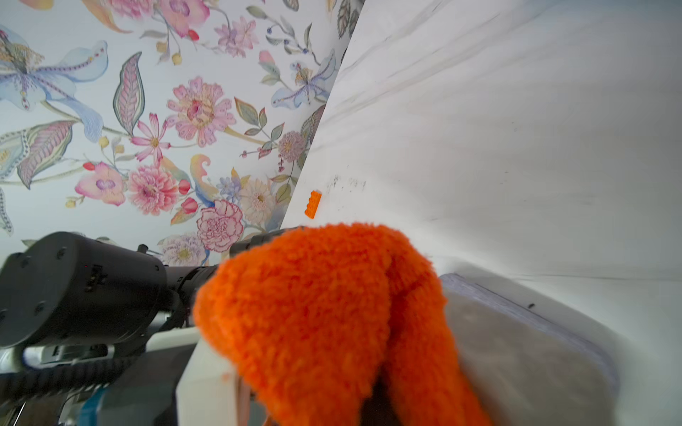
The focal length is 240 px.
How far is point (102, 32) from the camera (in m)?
0.470
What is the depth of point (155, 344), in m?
0.109
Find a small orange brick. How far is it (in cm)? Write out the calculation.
Pixel: (316, 196)
Edge pixels: (308, 216), (317, 191)
Apparent span = sqrt((317 - 308)^2 + (216 - 191)^2) = 27 px
Actual span ≈ 6.6 cm
Depth = focal length * actual span / apparent span = 240 * 6.6 / 27 = 58.7 cm
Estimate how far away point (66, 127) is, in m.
0.489
